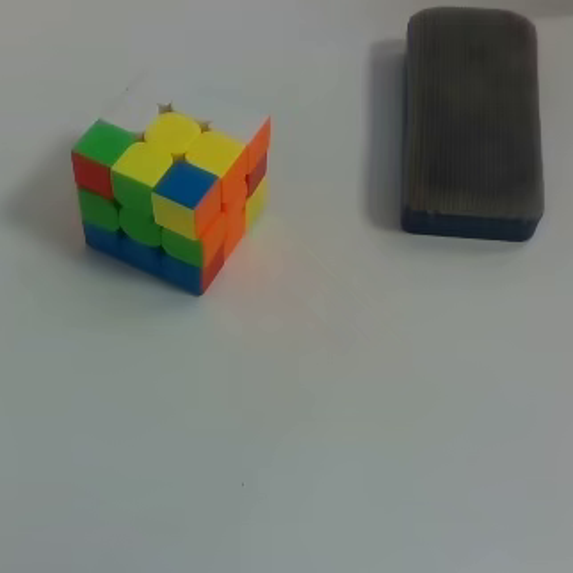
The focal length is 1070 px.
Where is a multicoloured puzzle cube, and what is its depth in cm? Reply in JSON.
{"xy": [171, 200], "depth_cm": 32.6}
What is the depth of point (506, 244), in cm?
36.9
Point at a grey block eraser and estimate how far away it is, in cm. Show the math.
Position in the image: (474, 121)
Opposite edges: (403, 124), (540, 124)
Span in pixels = 540 - 403 = 137 px
Actual span ~ 4.8 cm
Distance from the camera = focal length * actual span / span in pixels = 1070 * 4.8 / 137 = 37.5 cm
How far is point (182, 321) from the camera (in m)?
0.359
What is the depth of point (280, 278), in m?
0.366
